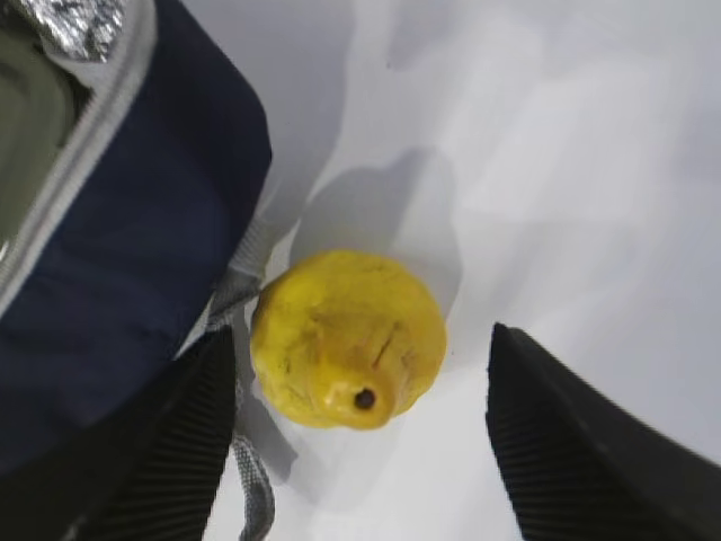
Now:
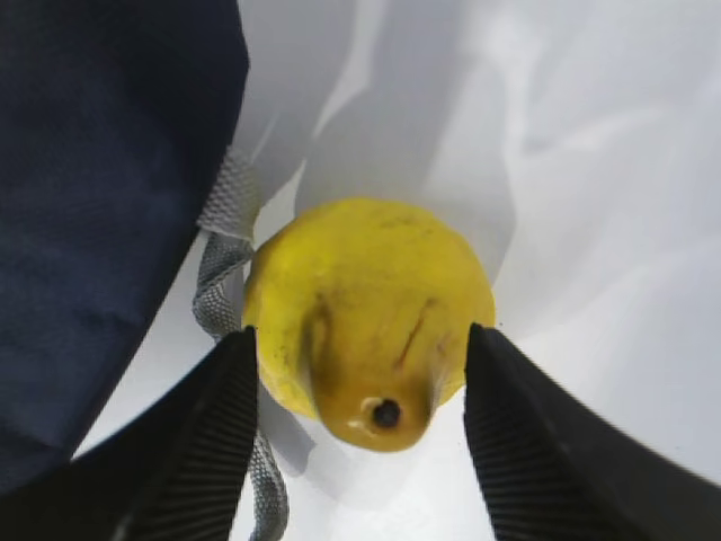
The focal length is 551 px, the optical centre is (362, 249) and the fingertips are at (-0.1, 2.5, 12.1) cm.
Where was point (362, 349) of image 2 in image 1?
[347, 355]
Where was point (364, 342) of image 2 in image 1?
[348, 350]
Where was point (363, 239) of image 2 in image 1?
[347, 279]
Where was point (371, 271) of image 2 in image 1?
[353, 302]
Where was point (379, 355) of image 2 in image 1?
[359, 359]
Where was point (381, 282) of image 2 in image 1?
[361, 309]
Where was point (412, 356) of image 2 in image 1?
[384, 362]
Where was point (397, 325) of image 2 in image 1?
[372, 340]
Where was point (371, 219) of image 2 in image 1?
[353, 265]
